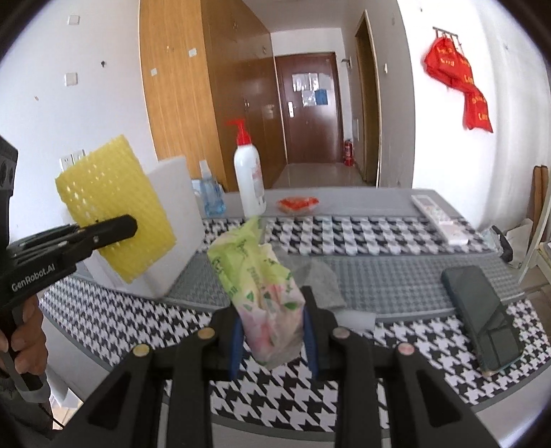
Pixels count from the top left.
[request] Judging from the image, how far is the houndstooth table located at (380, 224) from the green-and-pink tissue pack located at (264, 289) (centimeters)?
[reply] ~33.6cm
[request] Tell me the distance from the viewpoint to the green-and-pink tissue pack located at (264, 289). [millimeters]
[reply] The green-and-pink tissue pack located at (264, 289) sits about 103mm away.
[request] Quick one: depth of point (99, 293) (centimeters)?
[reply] About 28.1cm.
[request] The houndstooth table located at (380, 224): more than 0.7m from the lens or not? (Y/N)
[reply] N
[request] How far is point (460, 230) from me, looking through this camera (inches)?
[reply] It's 11.3in away.
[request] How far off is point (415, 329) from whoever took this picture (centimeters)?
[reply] Depth: 17.9cm.
